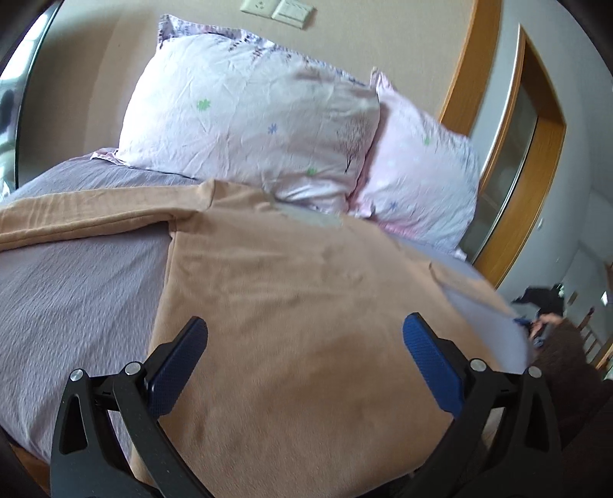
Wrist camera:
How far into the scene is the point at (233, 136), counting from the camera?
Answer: Looks like 37.0cm.
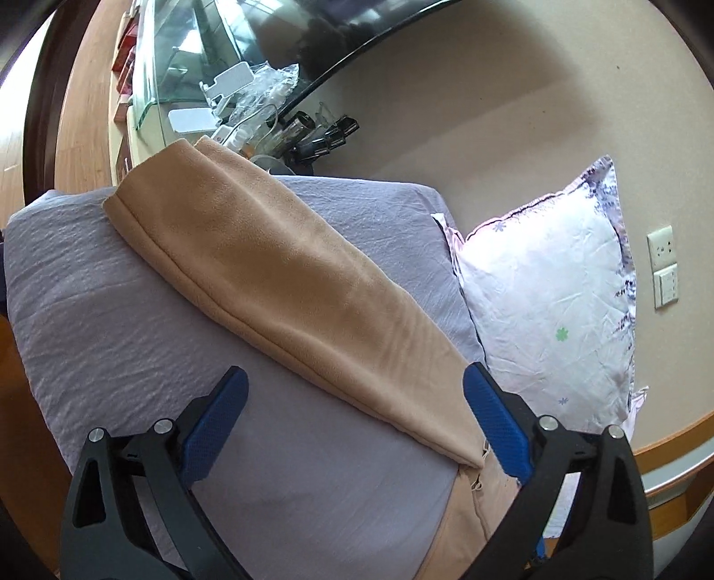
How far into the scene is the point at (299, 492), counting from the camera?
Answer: Looks like 9.7cm.
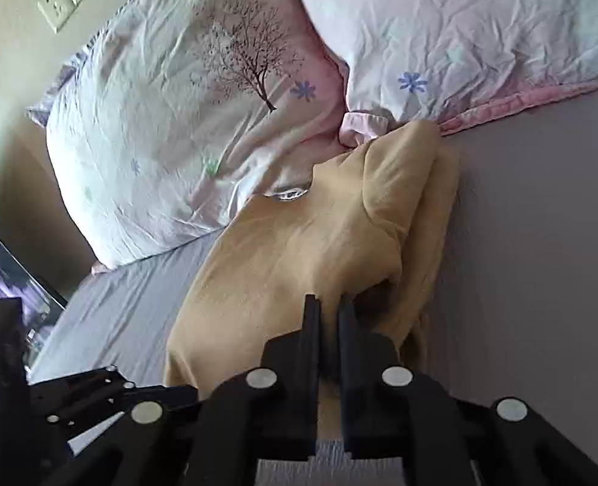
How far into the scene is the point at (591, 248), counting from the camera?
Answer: Looks like 17.0cm.
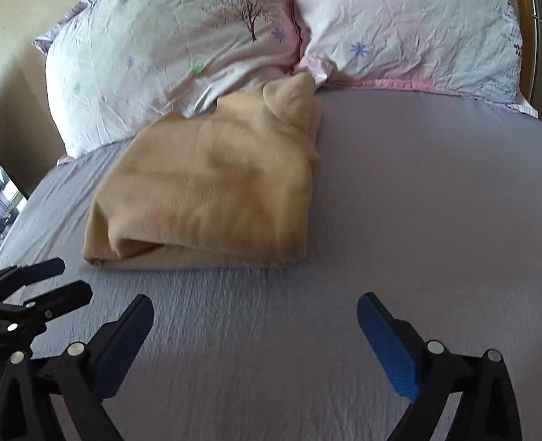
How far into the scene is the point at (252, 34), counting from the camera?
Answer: Looks like 29.0cm.
